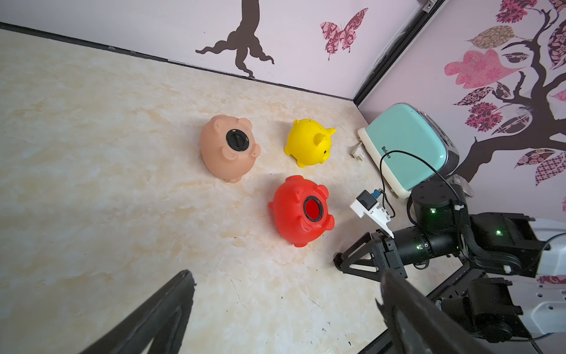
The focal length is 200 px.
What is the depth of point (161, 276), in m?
0.29
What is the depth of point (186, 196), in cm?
36.2
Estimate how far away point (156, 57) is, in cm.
54.8
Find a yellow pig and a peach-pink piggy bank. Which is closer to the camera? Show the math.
Yellow pig: at (309, 143), depth: about 47.5 cm
Peach-pink piggy bank: at (230, 150), depth: about 34.5 cm
Comparison: 34.5 < 47.5
Answer: peach-pink piggy bank
